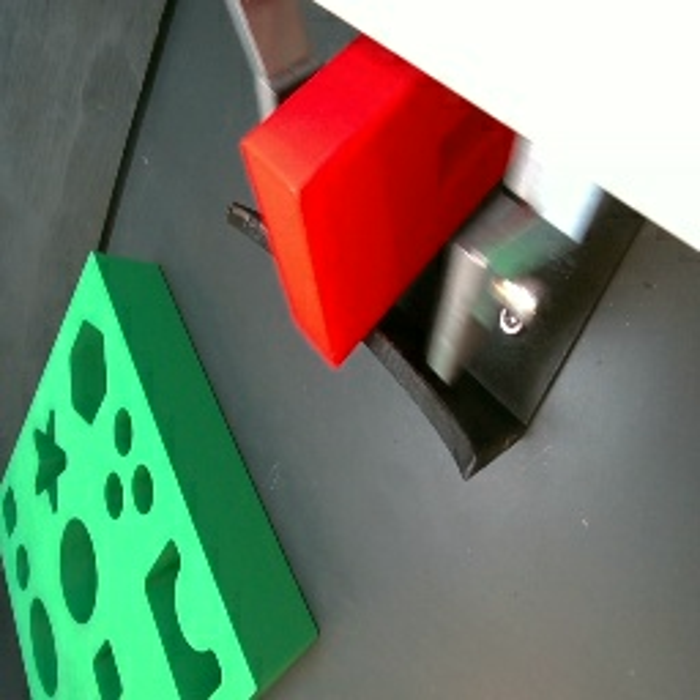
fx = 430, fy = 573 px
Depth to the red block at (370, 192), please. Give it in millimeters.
111 millimeters or so.

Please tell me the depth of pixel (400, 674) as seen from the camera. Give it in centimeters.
Pixel (400, 674) sits about 20.9 centimeters away.

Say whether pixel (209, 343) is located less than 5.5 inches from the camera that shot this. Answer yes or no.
No

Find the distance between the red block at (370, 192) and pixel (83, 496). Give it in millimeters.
About 270 millimeters, straight-line.

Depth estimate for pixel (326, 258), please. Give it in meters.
Its depth is about 0.114 meters.

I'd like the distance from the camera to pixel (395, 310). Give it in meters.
The depth is 0.196 meters.

